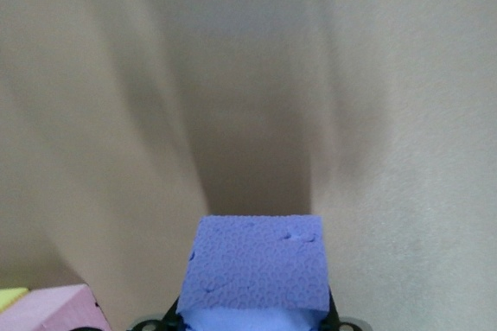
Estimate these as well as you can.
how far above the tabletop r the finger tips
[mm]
56 millimetres
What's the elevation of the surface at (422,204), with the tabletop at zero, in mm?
0 millimetres
